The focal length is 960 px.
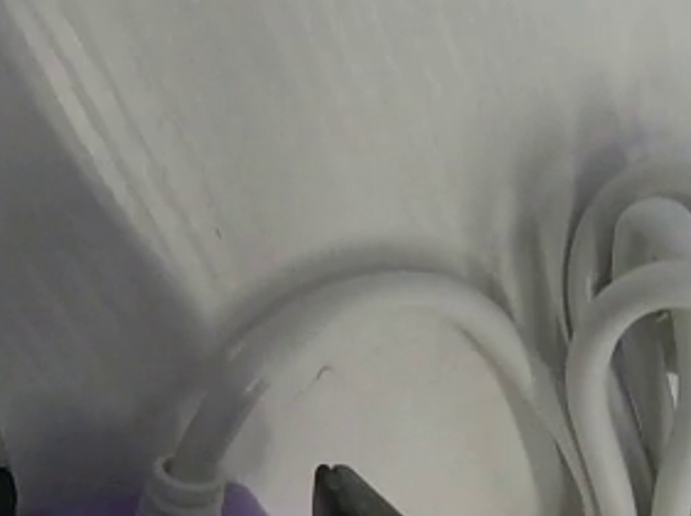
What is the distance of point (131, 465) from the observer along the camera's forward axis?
15.5cm

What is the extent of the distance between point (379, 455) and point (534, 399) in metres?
0.04

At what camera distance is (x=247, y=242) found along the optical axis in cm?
15.0

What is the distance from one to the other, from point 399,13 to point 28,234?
6.4 cm

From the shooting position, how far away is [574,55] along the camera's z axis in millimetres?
172

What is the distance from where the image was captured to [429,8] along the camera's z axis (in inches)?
5.97

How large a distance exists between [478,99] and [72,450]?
0.09 m

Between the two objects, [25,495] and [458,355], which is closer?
[25,495]

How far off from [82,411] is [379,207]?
0.06 metres

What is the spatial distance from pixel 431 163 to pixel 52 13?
0.07 m

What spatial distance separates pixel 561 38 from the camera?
16.9 centimetres

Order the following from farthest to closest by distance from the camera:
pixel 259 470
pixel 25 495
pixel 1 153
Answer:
1. pixel 259 470
2. pixel 25 495
3. pixel 1 153

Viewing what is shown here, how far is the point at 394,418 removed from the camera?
0.605ft

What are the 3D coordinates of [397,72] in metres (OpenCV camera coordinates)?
(0.008, -0.029, 0.153)

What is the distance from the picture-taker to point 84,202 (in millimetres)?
132

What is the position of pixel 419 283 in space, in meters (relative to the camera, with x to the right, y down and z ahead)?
(0.013, 0.005, 0.172)

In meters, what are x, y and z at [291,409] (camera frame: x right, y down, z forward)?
(-0.010, 0.027, 0.169)

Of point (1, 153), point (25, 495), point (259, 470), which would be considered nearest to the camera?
point (1, 153)

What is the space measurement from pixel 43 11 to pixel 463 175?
0.257 ft

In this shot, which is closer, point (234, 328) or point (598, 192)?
point (234, 328)

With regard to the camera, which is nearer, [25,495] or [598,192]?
[25,495]

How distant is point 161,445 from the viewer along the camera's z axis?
157 mm

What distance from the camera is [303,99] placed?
0.477 ft
